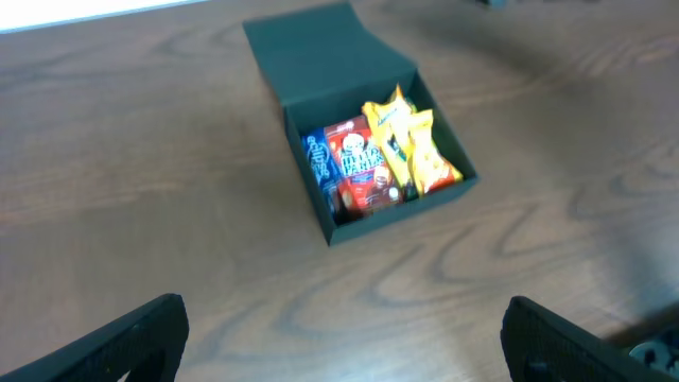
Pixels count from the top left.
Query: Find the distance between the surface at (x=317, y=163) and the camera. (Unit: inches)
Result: Depth: 17.8 in.
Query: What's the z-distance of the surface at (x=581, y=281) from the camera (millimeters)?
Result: It's 469 mm away.
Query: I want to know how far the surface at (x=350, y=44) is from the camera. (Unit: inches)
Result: Maybe 22.2 in.
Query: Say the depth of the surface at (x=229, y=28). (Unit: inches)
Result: Estimated at 23.1 in.
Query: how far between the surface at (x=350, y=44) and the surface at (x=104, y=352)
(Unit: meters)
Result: Just about 0.571 m.
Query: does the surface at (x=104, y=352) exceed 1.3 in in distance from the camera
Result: yep
